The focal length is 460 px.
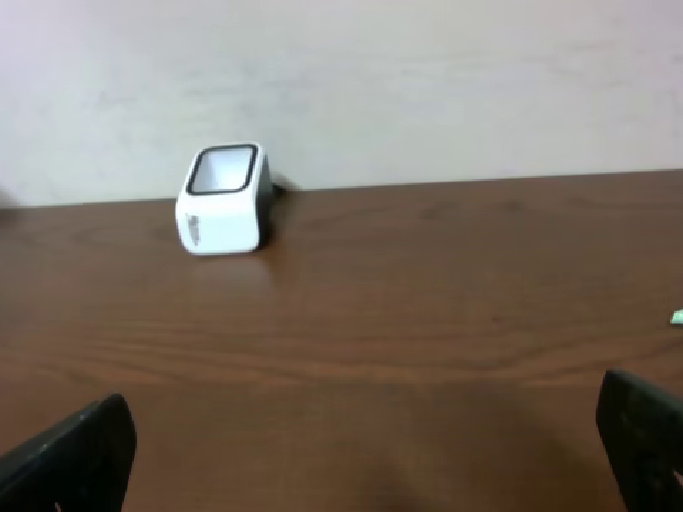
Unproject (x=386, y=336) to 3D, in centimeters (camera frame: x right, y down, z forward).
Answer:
(3.5, 6.3, 36.0)

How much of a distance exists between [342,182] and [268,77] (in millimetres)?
158

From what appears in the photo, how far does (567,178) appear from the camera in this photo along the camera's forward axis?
1.853 feet

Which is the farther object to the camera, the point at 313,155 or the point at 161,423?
the point at 313,155

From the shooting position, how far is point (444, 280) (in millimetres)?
411

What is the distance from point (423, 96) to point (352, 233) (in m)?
0.187

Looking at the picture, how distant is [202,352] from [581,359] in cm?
28.2

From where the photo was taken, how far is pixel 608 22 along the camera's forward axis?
0.474 metres

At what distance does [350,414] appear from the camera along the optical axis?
29.9cm

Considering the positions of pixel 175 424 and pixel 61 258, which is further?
pixel 61 258

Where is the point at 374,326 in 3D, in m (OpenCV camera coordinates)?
(0.027, 0.057, 0.371)

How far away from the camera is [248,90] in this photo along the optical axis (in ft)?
1.848

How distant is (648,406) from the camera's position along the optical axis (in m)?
0.078

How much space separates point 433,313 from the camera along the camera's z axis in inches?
14.81

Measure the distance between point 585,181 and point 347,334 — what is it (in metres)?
0.376

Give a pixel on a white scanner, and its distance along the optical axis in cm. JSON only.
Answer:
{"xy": [224, 199], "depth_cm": 47.7}

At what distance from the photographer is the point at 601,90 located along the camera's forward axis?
0.509 meters

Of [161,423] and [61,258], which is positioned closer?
[161,423]
